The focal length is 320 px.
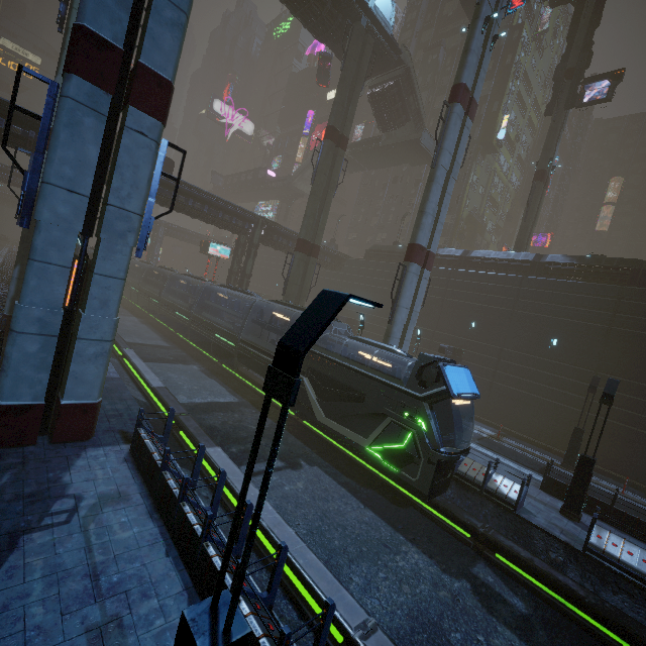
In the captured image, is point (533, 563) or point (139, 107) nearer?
point (139, 107)

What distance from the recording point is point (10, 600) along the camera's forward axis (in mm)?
4863

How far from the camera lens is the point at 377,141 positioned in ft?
132

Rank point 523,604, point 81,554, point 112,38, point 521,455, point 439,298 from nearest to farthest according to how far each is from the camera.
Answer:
point 81,554 → point 112,38 → point 523,604 → point 521,455 → point 439,298

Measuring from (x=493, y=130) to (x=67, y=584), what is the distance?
52.6m

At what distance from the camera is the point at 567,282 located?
23750 millimetres

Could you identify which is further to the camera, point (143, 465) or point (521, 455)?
point (521, 455)

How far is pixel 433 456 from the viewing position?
11.5m

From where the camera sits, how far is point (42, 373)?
8180mm

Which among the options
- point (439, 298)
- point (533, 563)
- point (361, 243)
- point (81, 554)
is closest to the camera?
point (81, 554)

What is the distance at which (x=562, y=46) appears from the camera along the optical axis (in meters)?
51.9

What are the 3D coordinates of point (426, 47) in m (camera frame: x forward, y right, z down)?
(48.28, 15.47, -41.11)

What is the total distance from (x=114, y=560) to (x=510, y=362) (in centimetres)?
2718

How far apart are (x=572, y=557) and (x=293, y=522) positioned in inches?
359

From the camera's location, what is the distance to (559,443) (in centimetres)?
2286

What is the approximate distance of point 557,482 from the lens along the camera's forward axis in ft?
46.6

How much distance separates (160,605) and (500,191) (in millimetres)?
58909

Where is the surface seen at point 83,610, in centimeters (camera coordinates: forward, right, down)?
(498, -370, 443)

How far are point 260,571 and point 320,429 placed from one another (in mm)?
9177

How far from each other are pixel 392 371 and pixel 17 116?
25.9m

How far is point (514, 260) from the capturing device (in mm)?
27047

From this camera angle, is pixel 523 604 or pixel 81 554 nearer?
pixel 81 554

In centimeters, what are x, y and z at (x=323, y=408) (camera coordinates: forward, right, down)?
(1498, 2, 396)
